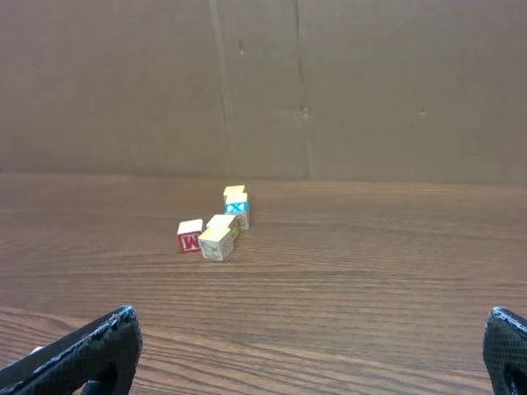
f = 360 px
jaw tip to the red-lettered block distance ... 39 cm
